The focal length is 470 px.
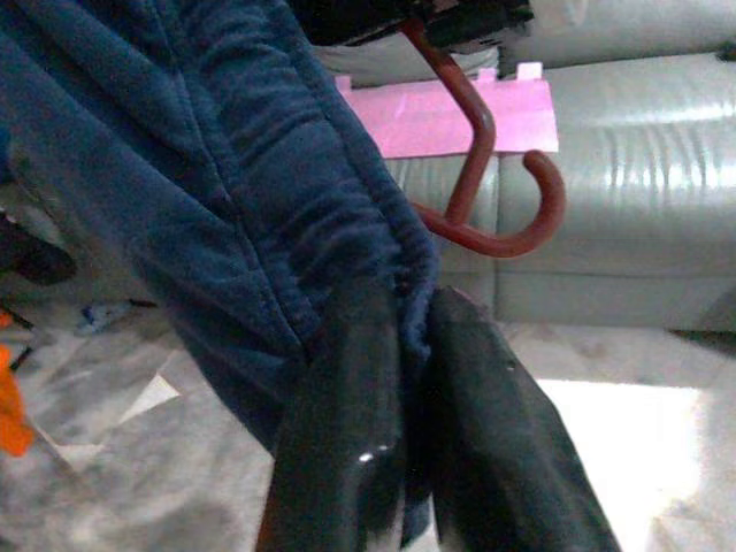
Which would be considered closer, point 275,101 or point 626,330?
point 275,101

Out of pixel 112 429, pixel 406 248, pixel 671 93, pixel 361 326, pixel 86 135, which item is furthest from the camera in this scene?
pixel 112 429

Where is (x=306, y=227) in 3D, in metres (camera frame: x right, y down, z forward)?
(-0.015, -0.011, 0.105)

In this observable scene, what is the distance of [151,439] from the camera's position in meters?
0.993

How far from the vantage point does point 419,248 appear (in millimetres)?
95

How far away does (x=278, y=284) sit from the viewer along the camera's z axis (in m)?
0.105

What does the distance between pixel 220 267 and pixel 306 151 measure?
3.3 centimetres

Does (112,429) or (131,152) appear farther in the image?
(112,429)

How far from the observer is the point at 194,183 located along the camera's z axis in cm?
11.1

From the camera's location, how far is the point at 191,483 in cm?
90.3

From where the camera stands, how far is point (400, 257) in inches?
3.79

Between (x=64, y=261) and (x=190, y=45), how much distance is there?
96.4 centimetres

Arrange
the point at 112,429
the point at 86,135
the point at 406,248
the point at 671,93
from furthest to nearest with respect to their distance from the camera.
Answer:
the point at 112,429 → the point at 671,93 → the point at 86,135 → the point at 406,248

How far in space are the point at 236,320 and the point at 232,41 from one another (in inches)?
2.65

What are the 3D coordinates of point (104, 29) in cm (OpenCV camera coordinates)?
(-6.5, -6.0, 11.3)

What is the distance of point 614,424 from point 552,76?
717 mm

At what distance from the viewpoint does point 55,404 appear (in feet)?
3.674

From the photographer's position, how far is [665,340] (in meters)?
0.941

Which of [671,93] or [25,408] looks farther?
[25,408]

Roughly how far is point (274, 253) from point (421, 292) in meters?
0.040

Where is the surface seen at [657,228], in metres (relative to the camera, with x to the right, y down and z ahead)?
(0.434, -0.071, 0.712)

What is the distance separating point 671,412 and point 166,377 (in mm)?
1058

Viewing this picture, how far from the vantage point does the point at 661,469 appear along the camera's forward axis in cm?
79.3
